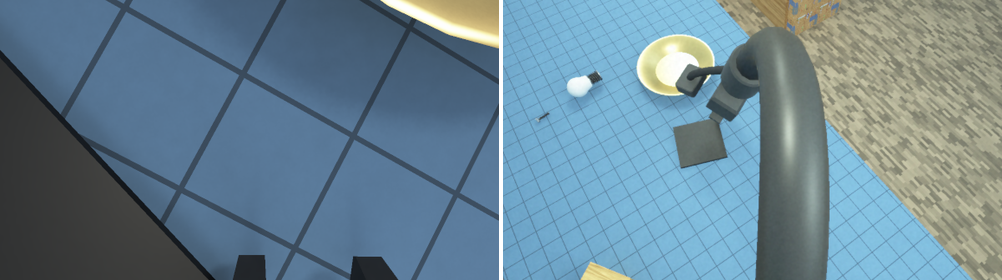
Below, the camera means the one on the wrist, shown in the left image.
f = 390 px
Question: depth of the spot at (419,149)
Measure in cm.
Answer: About 11 centimeters.

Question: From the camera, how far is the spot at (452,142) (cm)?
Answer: About 11 centimeters.

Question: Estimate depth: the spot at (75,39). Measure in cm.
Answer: About 10 centimeters.

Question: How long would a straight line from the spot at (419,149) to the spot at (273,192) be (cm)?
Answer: About 4 centimeters.

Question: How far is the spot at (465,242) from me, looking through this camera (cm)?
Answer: About 11 centimeters.

